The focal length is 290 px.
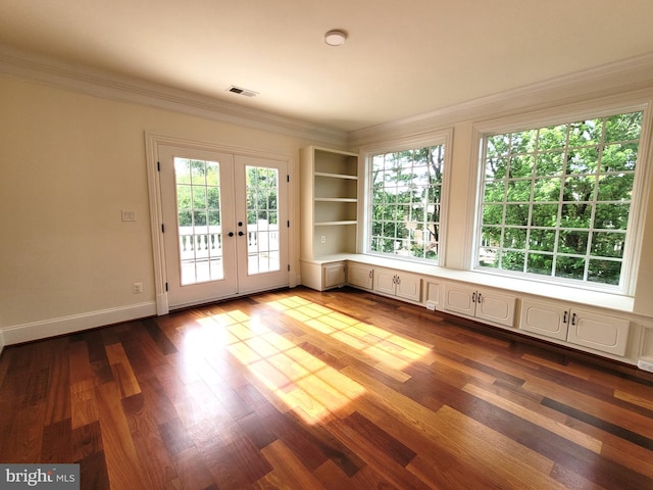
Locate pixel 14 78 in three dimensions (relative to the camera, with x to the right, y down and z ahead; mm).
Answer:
(-2764, -1479, 2602)

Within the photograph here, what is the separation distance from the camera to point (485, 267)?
381 centimetres

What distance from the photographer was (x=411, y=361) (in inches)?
101

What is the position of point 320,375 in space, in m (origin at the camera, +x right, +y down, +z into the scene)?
(-0.04, 1.04, 2.35)

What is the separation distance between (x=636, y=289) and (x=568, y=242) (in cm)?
83

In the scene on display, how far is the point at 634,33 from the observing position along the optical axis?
2186mm

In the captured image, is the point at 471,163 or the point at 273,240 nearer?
the point at 471,163

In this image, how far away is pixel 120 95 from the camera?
3.10 meters

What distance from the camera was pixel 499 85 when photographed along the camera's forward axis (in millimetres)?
3121

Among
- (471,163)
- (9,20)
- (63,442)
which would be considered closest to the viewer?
(63,442)

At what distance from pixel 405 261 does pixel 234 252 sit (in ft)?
8.46

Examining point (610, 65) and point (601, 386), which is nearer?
point (601, 386)

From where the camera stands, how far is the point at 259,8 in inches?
78.1

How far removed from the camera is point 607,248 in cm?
295

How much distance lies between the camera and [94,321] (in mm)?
3158

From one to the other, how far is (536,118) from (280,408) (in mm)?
3815

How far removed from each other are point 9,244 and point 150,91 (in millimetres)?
2018

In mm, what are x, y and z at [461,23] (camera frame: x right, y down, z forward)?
(975, -1592, 2115)

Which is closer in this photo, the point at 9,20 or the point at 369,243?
the point at 9,20

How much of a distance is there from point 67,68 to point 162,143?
0.97 metres

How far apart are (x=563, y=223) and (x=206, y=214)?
4.20m

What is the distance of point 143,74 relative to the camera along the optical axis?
2.98 m

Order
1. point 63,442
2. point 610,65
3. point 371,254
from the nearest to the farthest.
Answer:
point 63,442 < point 610,65 < point 371,254
